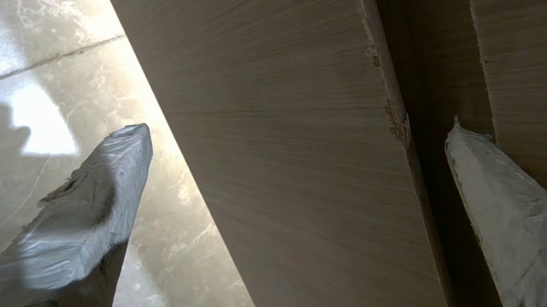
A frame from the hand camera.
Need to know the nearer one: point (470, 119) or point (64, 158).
Point (470, 119)
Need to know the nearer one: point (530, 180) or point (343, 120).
Point (530, 180)
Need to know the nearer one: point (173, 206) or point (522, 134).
Point (522, 134)
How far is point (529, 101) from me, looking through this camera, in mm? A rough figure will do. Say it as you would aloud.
One hundred two millimetres
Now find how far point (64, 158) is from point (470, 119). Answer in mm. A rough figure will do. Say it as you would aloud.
Four hundred eighty-seven millimetres
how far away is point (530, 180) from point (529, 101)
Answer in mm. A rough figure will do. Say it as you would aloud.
Twenty-three millimetres
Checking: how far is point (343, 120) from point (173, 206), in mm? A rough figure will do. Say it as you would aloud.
Four hundred sixty-one millimetres
